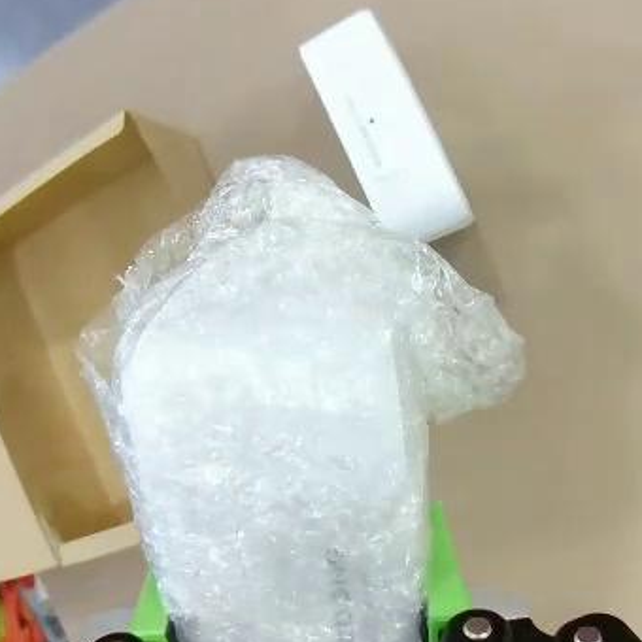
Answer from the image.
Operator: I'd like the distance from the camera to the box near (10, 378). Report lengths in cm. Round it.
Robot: I'd estimate 47cm.
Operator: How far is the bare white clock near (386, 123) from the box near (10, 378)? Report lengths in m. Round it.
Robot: Best guess: 0.32m.
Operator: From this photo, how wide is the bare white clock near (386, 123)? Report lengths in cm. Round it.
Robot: My estimate is 5cm.
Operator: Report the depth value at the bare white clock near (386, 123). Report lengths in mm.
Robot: Roughly 358mm from the viewpoint.
